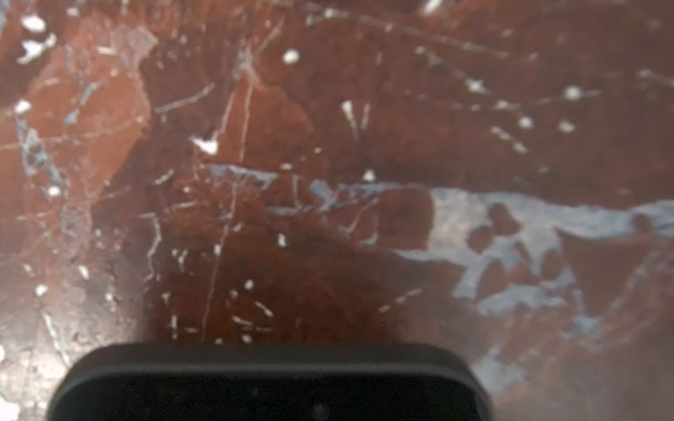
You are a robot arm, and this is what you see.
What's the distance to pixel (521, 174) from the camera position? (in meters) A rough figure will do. Roughly 0.09 m.
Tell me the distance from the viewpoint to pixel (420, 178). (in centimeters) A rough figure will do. The depth is 9 cm.
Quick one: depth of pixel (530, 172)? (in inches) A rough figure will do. Maybe 4 in.
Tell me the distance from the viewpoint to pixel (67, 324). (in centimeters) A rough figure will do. The depth is 8 cm.
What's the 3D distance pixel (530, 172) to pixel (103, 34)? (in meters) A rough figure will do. 0.08 m or so.
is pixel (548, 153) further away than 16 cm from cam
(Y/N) N.
